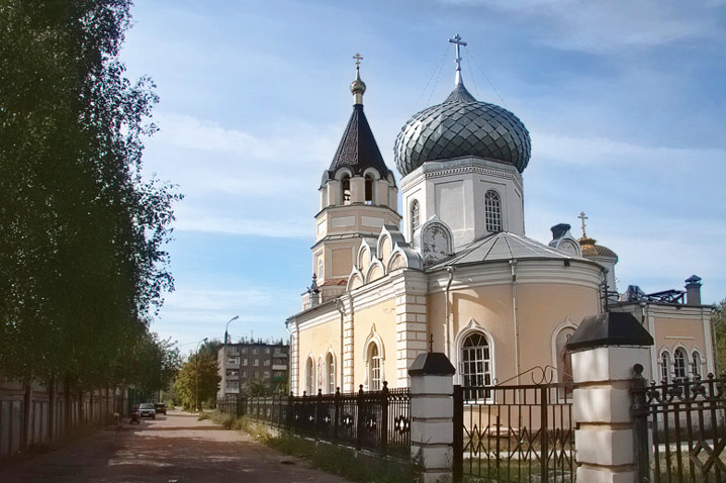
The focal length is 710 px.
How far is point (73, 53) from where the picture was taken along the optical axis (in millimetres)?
12359

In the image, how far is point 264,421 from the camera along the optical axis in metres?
25.7

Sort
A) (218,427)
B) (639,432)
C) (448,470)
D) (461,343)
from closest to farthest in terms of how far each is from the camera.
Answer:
(639,432) → (448,470) → (461,343) → (218,427)

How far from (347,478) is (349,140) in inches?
768

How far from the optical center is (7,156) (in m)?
9.76

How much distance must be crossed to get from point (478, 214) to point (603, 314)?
1533cm

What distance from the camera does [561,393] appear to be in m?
16.4

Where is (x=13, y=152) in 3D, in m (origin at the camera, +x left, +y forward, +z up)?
(4.73, 9.80, 1.21)

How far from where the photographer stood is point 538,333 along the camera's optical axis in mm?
17815

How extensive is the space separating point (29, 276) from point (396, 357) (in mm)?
11288

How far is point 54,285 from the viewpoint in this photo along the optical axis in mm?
10641

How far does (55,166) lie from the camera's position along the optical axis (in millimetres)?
10346

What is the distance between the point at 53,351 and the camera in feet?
36.3

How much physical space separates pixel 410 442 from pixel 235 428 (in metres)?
22.1

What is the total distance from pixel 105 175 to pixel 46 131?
6.96 feet

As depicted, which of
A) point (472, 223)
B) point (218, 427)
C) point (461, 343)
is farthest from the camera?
point (218, 427)

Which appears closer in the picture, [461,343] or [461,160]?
[461,343]

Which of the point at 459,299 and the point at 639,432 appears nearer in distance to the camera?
the point at 639,432

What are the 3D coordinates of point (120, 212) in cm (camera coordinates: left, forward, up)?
(435, 1295, 52)

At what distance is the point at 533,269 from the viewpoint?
18039 mm

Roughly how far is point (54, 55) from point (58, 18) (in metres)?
1.37

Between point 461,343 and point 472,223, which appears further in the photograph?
point 472,223

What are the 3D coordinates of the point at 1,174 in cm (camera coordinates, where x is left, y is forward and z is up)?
(480, 961, 89)
